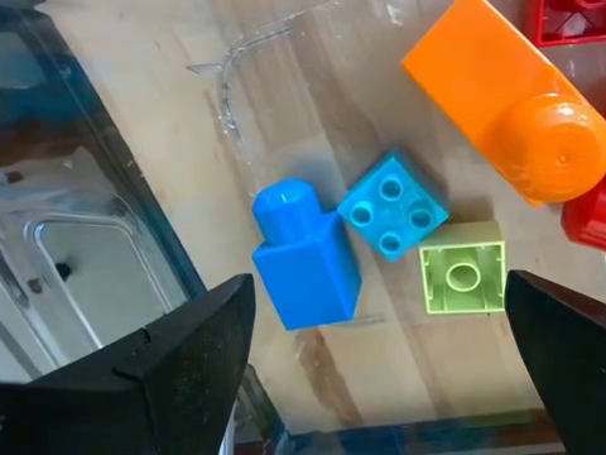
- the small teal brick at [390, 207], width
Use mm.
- 34 millimetres
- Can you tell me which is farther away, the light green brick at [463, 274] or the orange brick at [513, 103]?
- the light green brick
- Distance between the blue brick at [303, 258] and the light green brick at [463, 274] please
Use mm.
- 65 millimetres
